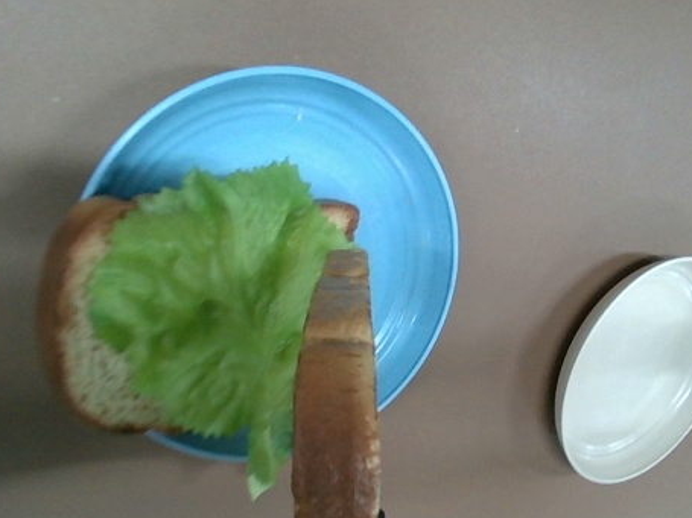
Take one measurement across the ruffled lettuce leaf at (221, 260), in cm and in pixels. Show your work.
Actual size ≈ 11.5 cm
Edges: (174, 425), (247, 171)
Size in the image = √((247 − 174)² + (425 − 171)²) = 264 px
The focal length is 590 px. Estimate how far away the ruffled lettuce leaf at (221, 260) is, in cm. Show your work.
Depth = focal length × actual size / size in the image = 590 × 11.5 / 264 = 25.7 cm
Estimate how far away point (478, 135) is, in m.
0.346
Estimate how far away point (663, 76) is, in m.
0.403
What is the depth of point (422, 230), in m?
0.337
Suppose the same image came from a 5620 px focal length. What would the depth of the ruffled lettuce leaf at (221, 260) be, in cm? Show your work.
Depth = focal length × actual size / size in the image = 5620 × 11.5 / 264 = 244.8 cm
